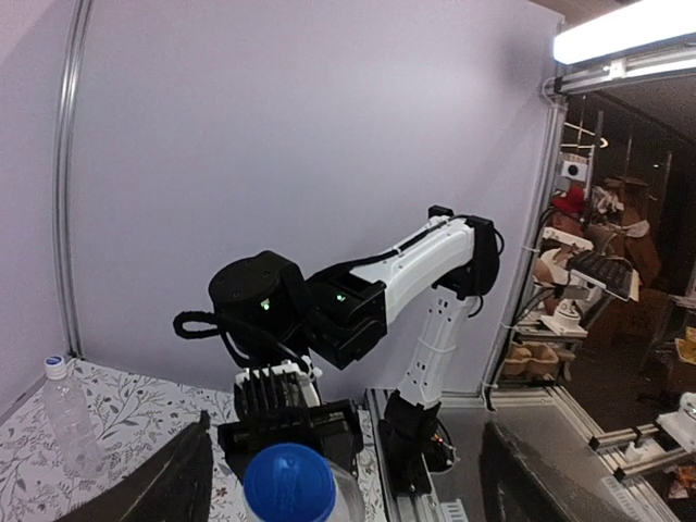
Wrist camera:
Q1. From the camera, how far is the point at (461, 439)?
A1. 0.671 m

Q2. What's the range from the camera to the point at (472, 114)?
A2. 0.667 m

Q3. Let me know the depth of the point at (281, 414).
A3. 0.176 m

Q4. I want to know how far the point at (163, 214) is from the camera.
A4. 0.689 m

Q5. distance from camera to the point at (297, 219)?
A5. 0.706 m

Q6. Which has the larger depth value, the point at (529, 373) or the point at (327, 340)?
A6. The point at (529, 373)

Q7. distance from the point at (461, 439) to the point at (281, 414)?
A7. 0.637 m

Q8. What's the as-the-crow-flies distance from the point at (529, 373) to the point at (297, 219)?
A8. 0.749 m

